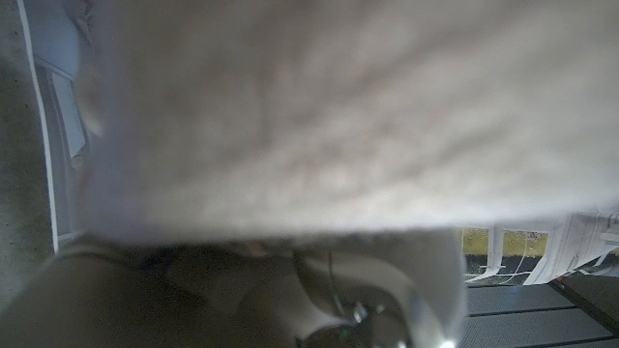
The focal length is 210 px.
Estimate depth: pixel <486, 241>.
58.7 centimetres, roughly.
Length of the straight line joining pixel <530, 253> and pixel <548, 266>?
It's about 6.3 centimetres.
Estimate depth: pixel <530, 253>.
It's about 58.9 centimetres away.
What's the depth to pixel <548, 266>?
Approximately 59.2 centimetres.
